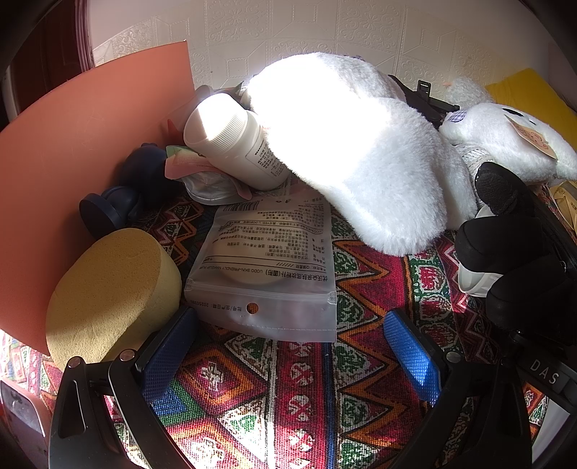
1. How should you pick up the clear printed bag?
Pinch it gently by one edge.
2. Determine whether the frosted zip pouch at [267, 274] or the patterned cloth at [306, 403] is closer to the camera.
the patterned cloth
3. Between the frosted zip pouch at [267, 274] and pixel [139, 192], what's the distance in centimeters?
about 12.9 centimeters
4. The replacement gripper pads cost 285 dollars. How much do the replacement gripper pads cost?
They cost 285 dollars.
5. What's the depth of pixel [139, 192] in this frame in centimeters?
about 14.7 centimeters
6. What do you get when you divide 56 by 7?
Dividing 56 by 7 gives 8.
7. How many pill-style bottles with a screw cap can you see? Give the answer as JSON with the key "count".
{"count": 1}
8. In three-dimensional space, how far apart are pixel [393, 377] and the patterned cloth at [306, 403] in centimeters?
about 4.3 centimeters
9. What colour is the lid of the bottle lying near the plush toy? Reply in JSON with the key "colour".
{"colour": "white"}
